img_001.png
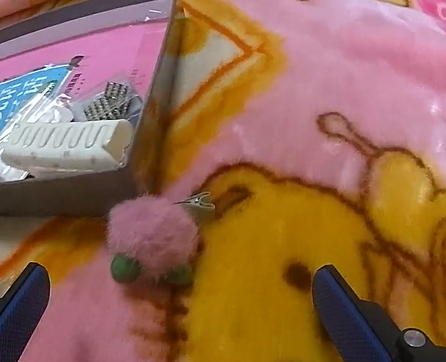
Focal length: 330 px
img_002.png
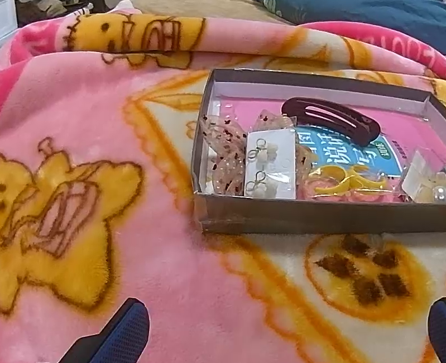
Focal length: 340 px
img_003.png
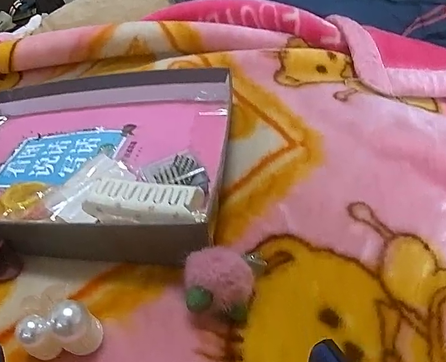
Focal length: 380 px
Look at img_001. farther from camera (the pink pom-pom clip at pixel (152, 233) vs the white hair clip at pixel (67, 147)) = The white hair clip.
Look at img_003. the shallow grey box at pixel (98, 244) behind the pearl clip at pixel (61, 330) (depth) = 0.062 m.
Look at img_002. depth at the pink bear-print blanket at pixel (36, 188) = 0.295 m.
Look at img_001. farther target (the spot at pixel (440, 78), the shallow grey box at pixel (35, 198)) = The spot at pixel (440, 78).
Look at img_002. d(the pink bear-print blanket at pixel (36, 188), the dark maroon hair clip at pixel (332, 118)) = 0.312 m.
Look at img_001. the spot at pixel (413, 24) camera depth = 0.225 m.
